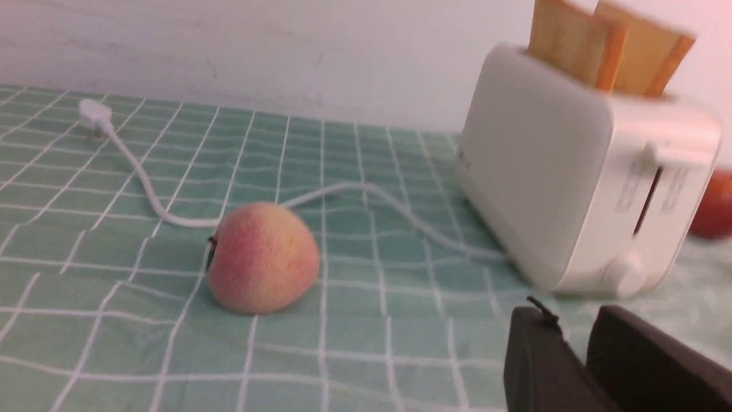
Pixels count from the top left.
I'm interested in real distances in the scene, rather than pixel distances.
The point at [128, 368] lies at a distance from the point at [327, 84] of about 520 millimeters.
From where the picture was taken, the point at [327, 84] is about 736 millimeters away.
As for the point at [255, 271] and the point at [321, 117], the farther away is the point at [321, 117].
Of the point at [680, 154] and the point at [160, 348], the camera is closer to the point at [160, 348].
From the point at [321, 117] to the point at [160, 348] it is 500 millimeters.
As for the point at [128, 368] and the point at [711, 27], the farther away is the point at [711, 27].
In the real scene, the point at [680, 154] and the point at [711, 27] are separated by 479 millimeters, point to point.
